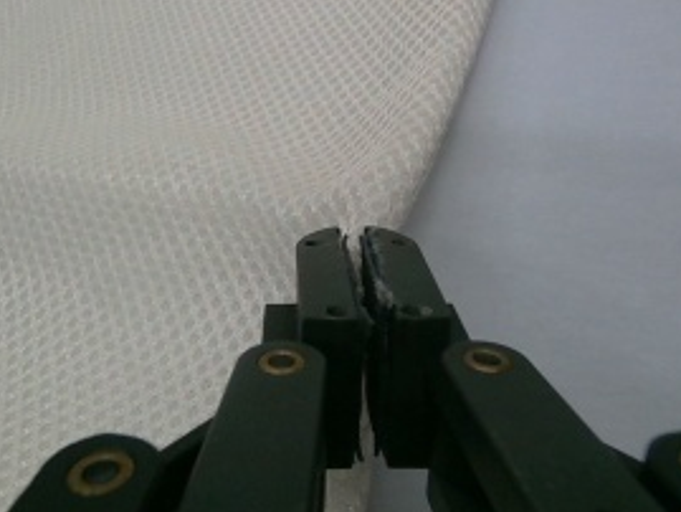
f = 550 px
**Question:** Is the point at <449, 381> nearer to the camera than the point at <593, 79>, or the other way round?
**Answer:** point at <449, 381>

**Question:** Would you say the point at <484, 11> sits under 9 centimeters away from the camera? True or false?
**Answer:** False

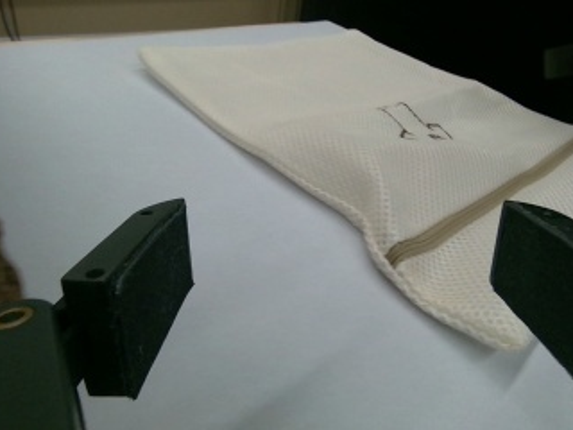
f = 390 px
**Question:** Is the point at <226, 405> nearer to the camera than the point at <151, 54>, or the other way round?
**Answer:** point at <226, 405>

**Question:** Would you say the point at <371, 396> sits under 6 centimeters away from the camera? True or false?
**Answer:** False

